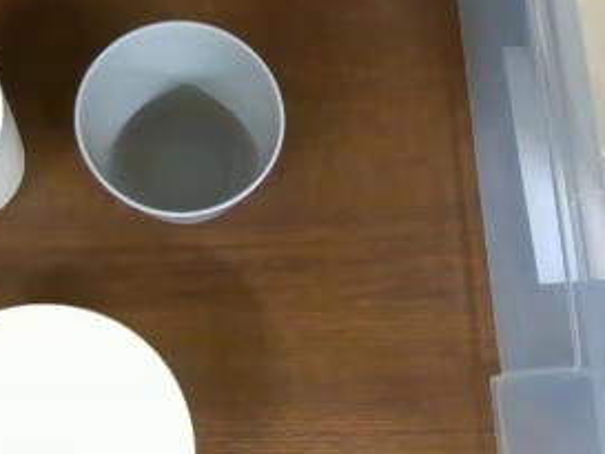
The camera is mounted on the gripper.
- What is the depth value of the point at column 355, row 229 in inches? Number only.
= 14.0
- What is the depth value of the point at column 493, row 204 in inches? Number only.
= 14.2
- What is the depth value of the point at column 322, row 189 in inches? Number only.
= 14.0
